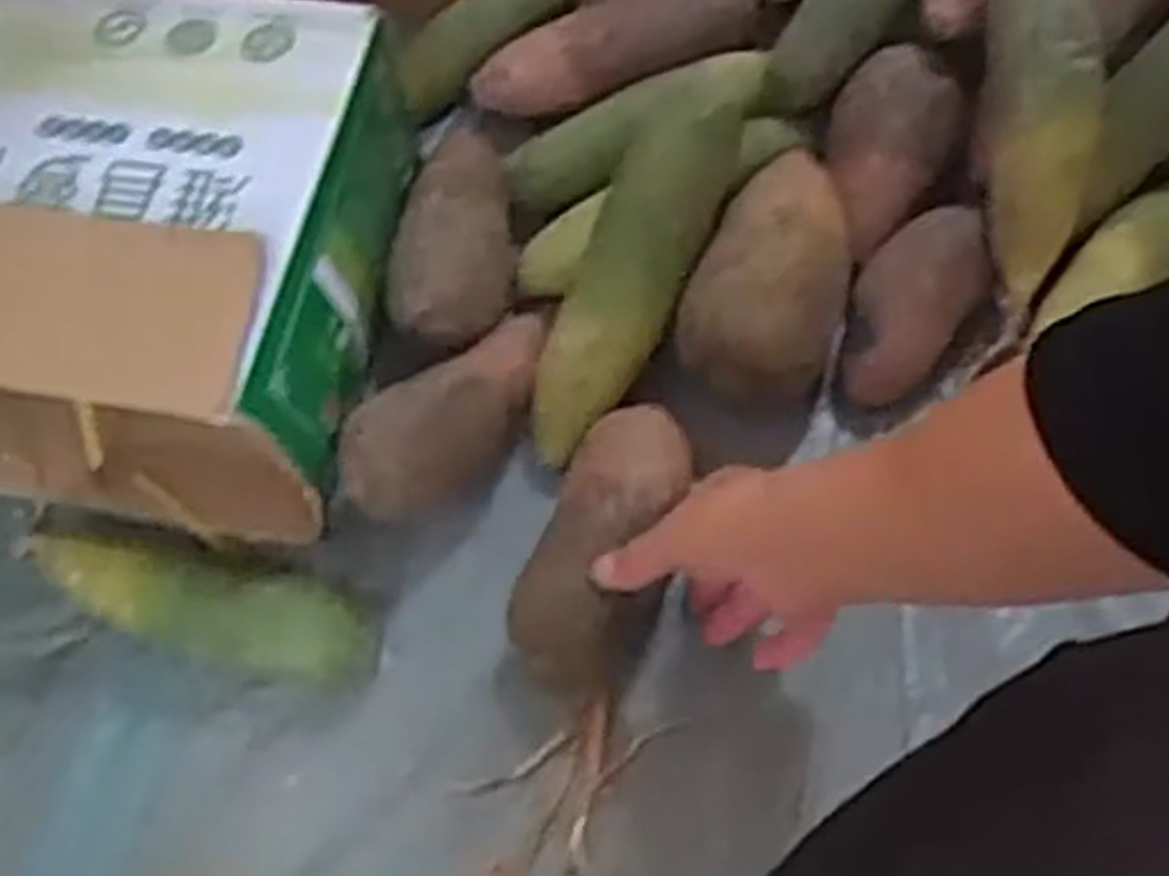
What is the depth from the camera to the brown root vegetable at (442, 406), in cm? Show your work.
Opposite edges: (340, 502), (545, 316)
Real span across the line of sight ≈ 14.7 cm
Apparent span = sqrt((545 - 340)^2 + (502 - 316)^2) = 277 px
Focal length ≈ 1360 px
Depth = focal length * real span / apparent span = 1360 * 14.7 / 277 = 72.2 cm
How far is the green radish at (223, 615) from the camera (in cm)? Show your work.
Opposite edges: (27, 554), (376, 648)
Real span across the line of sight ≈ 18.1 cm
Apparent span = sqrt((376 - 27)^2 + (648 - 554)^2) = 361 px
Depth = focal length * real span / apparent span = 1360 * 18.1 / 361 = 68.2 cm
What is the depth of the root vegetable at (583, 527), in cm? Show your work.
Opposite edges: (669, 413), (546, 691)
Real span across the line of sight ≈ 15.0 cm
Apparent span = sqrt((669 - 546)^2 + (691 - 413)^2) = 304 px
Depth = focal length * real span / apparent span = 1360 * 15.0 / 304 = 67.1 cm
